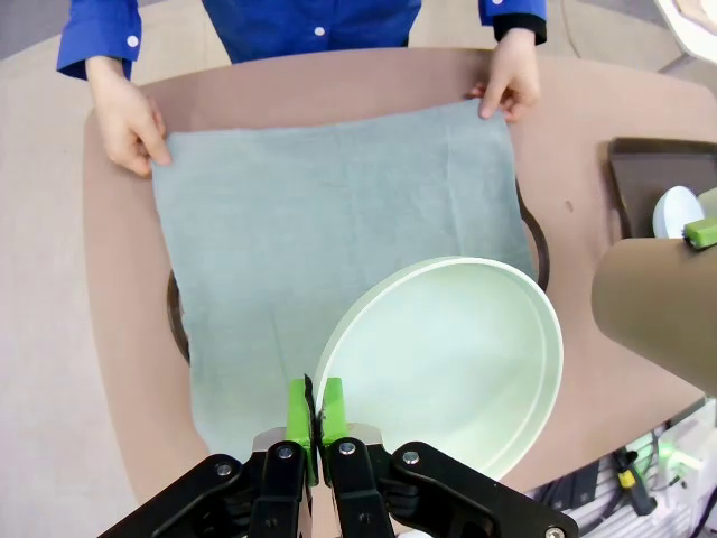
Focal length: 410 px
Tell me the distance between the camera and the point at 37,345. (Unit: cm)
115.7 centimetres
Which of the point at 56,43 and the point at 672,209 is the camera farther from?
The point at 56,43
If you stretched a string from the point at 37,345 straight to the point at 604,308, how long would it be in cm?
161.5 centimetres
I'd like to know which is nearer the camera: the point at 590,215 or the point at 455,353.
The point at 455,353
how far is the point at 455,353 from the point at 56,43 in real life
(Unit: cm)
205.8 centimetres
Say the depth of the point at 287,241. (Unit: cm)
43.2 centimetres
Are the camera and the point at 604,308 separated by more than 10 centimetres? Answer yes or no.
Yes
